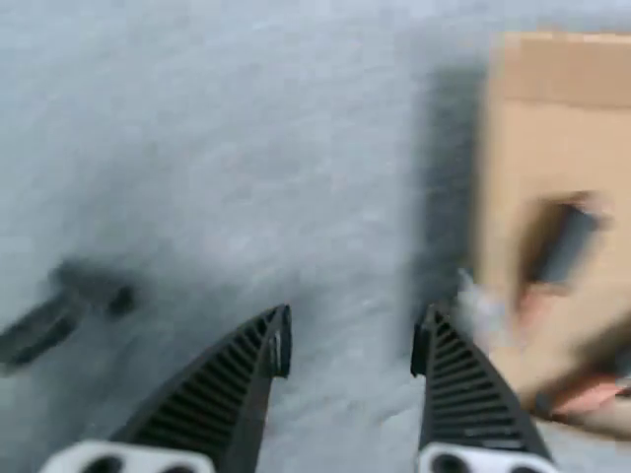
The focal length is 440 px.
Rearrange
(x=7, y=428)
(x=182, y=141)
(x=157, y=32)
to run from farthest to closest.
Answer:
(x=157, y=32) > (x=182, y=141) > (x=7, y=428)

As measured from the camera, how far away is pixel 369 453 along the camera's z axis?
16.9 cm

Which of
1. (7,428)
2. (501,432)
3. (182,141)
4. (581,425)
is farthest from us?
(182,141)

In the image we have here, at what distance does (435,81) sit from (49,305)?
0.209 m

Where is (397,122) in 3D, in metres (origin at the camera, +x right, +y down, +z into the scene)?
(0.035, -0.057, 0.221)

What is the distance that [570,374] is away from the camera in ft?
0.556

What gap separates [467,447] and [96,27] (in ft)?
0.980

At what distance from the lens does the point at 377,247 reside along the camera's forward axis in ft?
0.652

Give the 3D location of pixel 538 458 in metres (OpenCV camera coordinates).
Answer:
(0.035, 0.037, 0.073)

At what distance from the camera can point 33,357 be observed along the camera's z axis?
7.49 inches

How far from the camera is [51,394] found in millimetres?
190

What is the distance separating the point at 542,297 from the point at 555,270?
12 millimetres

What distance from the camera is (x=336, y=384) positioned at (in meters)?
0.179

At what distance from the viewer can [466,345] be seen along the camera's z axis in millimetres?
100

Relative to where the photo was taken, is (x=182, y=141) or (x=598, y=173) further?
(x=182, y=141)

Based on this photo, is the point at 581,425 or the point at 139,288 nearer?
the point at 581,425

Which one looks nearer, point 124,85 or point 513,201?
point 513,201

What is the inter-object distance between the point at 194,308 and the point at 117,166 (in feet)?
0.294

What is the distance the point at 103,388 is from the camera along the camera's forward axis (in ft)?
0.619

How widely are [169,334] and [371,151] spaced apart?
0.126m

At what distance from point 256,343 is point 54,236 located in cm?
16.3

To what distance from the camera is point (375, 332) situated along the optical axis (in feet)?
0.607

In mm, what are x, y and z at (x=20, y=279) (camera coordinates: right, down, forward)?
(-145, 20, 211)
